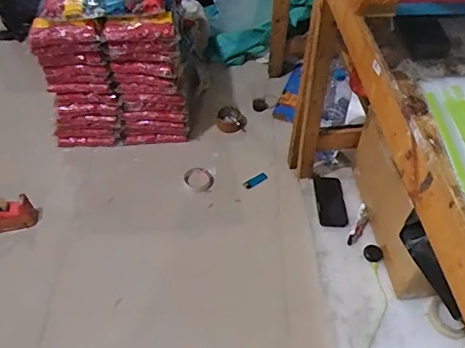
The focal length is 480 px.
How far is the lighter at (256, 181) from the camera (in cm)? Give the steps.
Edges: (244, 187), (266, 174)
True size across the line of sight ≈ 8.0 cm
Apparent size = √((266 − 244)² + (187 − 174)²) = 26 px
Distance = focal length × true size ÷ apparent size = 480 × 8.0 ÷ 26 = 147.7 cm
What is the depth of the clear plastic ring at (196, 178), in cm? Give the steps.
Edges: (183, 179), (214, 179)
True size across the line of sight ≈ 9.7 cm
Apparent size = 214 − 183 = 31 px
Distance = focal length × true size ÷ apparent size = 480 × 9.7 ÷ 31 = 150.2 cm
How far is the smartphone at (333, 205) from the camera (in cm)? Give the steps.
Edges: (326, 177), (334, 227)
True size across the line of sight ≈ 14.9 cm
Apparent size = √((334 − 326)² + (227 − 177)²) = 51 px
Distance = focal length × true size ÷ apparent size = 480 × 14.9 ÷ 51 = 140.2 cm
